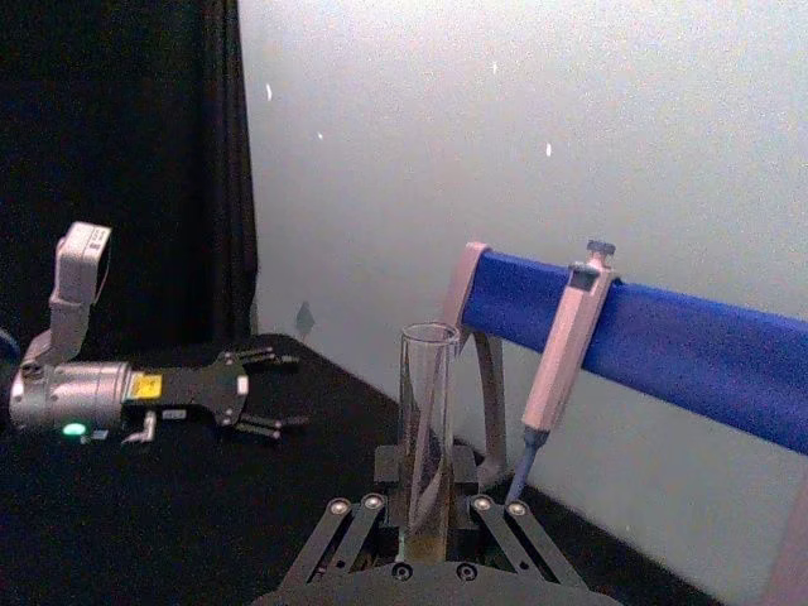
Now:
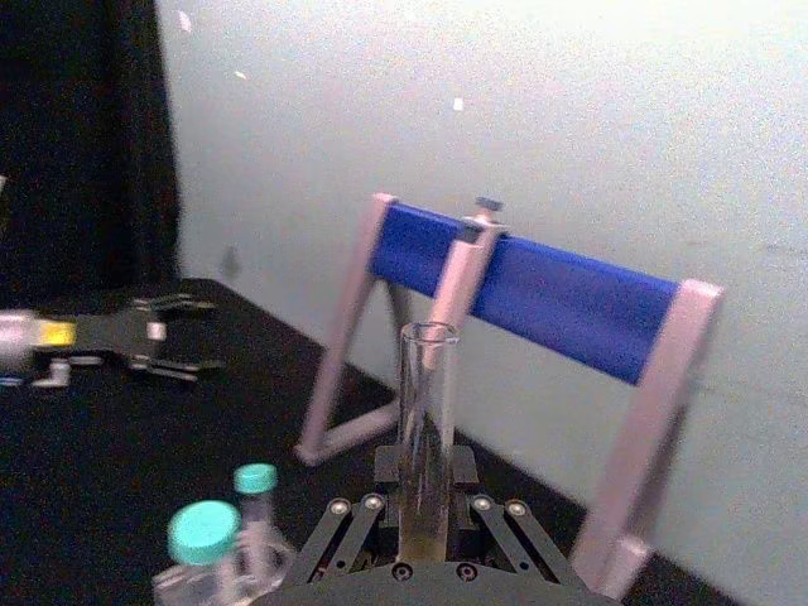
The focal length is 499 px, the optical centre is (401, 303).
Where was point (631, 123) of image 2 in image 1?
[752, 156]
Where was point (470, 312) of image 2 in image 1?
[581, 365]
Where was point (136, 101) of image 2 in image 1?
[222, 168]
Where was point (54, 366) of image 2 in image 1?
[147, 420]
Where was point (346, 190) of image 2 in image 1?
[426, 242]
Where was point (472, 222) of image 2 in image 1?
[581, 267]
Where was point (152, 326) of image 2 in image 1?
[238, 380]
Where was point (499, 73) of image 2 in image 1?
[592, 116]
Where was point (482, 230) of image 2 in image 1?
[593, 275]
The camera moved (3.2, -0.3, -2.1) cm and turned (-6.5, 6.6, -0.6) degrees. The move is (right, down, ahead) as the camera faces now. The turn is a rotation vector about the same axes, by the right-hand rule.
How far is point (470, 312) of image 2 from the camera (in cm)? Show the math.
Same point in image 1: (581, 365)
Lens distortion: small
Corrected for the turn = (581, 365) rotated by (6.5, -6.6, 0.6) degrees = (517, 308)
Disparity in x = 517 - 470 = 47 px
Pixels from centre = 517 - 401 = 116 px
Depth = (focal length * move right - pixels from centre * move ahead) / disparity = (499 * 3.2 - 116 * (-2.1)) / 47 = (1596.8 - (-243.6)) / 47 = 1840.4 / 47 = 39.2 cm
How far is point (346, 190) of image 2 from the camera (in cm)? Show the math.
Same point in image 1: (426, 242)
Lens distortion: small
Corrected for the turn = (426, 242) rotated by (6.5, -6.6, 0.6) degrees = (369, 183)
Disparity in x = 369 - 346 = 23 px
Pixels from centre = 369 - 401 = -32 px
Depth = (focal length * move right - pixels from centre * move ahead) / disparity = (499 * 3.2 - (-32) * (-2.1)) / 23 = (1596.8 - 67.2) / 23 = 1529.6 / 23 = 66.5 cm
